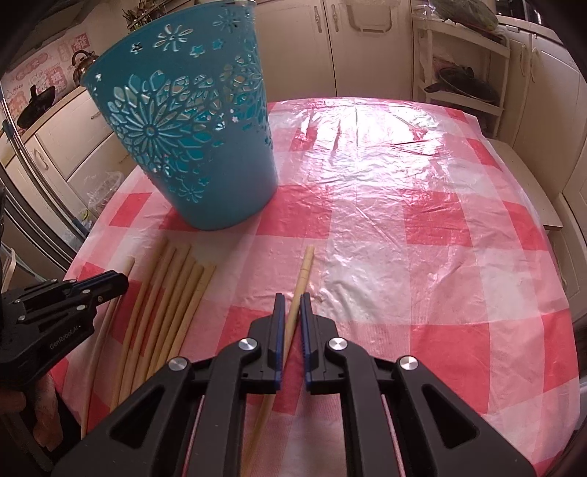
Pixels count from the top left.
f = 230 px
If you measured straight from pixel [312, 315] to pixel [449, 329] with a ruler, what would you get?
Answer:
approx. 8.2 cm
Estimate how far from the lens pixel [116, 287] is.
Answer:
approx. 14.1 cm
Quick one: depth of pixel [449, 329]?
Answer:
approx. 10.0 cm
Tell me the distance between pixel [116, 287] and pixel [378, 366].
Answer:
approx. 19.1 cm
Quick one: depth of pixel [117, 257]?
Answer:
approx. 18.3 cm
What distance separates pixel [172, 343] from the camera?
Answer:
approx. 12.5 cm
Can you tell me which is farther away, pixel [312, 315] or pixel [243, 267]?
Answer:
pixel [243, 267]
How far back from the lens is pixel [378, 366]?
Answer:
approx. 7.1 cm
